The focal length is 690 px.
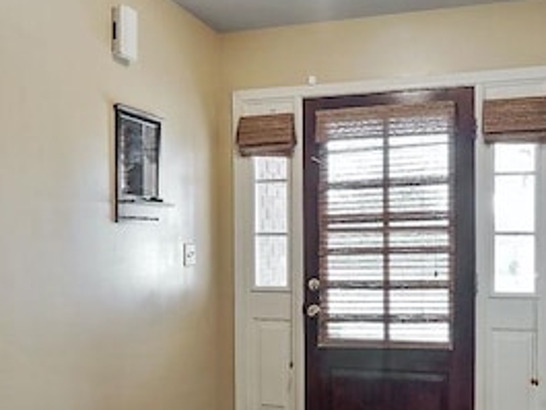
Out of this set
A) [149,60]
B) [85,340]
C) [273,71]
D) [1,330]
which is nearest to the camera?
[1,330]

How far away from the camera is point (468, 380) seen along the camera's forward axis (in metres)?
3.67

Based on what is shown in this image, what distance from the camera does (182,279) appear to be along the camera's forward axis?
146 inches

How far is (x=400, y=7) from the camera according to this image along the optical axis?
3.79m

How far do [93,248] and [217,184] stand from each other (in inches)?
53.1

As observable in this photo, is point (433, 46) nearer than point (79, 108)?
No

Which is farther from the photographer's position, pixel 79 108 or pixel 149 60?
pixel 149 60

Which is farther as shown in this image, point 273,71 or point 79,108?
point 273,71

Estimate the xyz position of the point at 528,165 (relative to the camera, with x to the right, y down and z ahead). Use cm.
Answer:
(132, -19, 365)

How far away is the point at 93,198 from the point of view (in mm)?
2920

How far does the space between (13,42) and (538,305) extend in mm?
2781

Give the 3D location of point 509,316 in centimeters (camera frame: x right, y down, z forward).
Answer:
(124, 59, 363)

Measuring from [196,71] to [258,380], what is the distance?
6.06 feet

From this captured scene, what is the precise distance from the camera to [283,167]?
407 centimetres

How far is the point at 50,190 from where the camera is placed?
2638 millimetres

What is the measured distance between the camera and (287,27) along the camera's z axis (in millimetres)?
4111

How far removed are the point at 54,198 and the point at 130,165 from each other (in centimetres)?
60

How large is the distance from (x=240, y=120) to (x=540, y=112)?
1.65 m

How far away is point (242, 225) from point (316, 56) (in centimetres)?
107

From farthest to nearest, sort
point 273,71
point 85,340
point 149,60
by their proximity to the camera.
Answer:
1. point 273,71
2. point 149,60
3. point 85,340

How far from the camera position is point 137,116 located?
3.27 metres

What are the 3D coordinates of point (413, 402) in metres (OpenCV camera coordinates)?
(0.77, 1.10, 3.75)

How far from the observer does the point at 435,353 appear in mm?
3727
